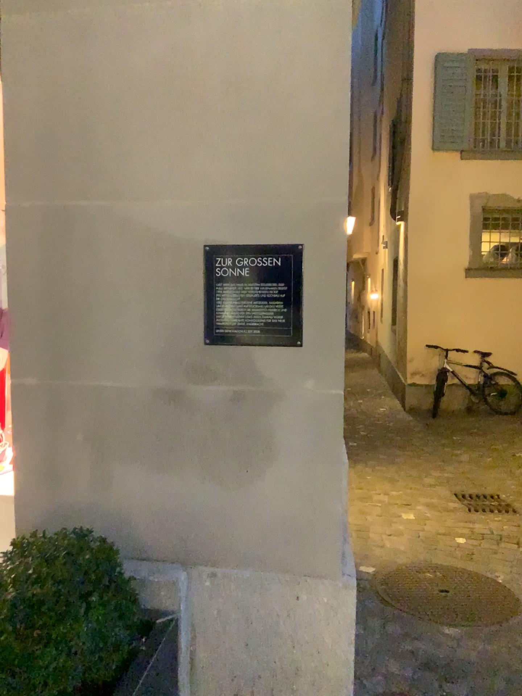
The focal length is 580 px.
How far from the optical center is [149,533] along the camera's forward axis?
5.63 feet

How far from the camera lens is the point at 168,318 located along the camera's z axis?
5.40ft

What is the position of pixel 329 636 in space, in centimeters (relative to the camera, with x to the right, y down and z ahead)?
(20, 84, 164)

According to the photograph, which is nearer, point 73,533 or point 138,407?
point 73,533

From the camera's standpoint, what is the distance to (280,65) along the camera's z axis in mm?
1535

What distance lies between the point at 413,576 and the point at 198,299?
2186mm

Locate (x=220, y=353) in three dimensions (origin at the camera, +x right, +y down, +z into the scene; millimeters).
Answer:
(-112, 37, 1630)

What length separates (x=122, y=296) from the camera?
167 cm

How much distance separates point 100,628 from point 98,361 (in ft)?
2.34

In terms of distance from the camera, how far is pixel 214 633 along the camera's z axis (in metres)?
1.67

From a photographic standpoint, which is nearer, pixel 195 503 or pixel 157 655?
pixel 157 655

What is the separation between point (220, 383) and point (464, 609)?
1.88 m

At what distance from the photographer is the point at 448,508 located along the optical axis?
4.16 meters

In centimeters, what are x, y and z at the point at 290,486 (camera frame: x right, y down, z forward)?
(9, 41, 162)

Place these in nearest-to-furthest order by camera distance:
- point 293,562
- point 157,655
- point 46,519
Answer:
point 157,655, point 293,562, point 46,519

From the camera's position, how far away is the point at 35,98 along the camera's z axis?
1670 millimetres

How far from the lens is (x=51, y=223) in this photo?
1.69m

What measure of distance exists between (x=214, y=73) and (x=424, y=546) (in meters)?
2.95

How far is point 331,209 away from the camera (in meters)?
1.57

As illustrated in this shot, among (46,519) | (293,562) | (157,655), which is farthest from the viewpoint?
(46,519)

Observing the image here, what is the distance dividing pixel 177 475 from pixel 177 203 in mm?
781

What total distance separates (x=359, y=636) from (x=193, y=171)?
77.0 inches

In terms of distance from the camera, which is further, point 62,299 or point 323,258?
point 62,299
